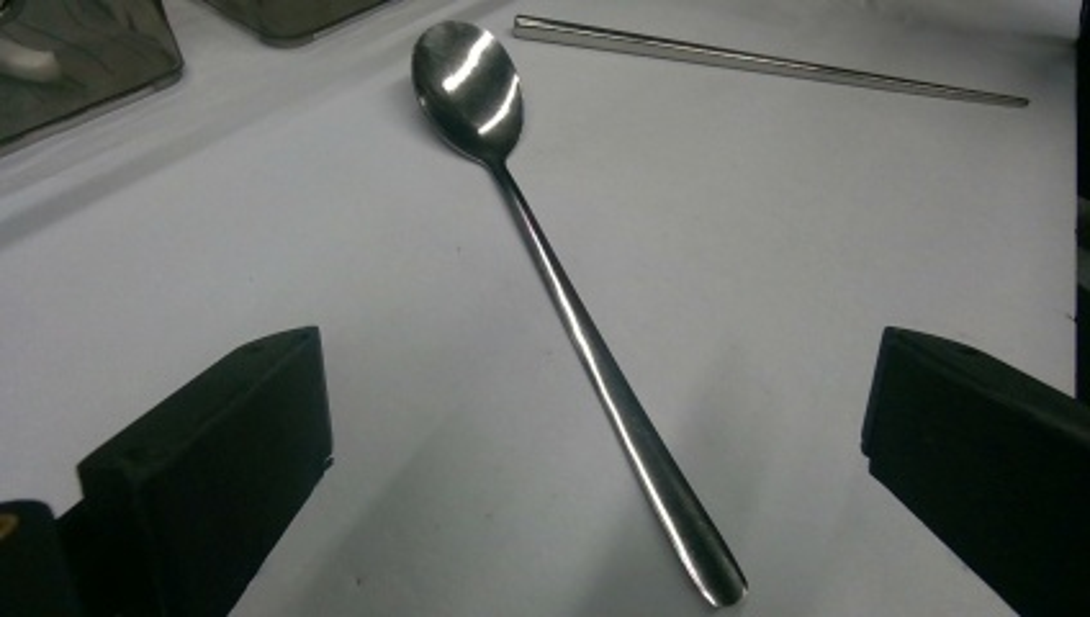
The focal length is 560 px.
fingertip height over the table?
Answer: 2.6 cm
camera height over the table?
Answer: 12.0 cm
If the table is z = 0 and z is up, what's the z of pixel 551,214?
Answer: 0.0 cm
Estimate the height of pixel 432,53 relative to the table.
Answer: 1.8 cm
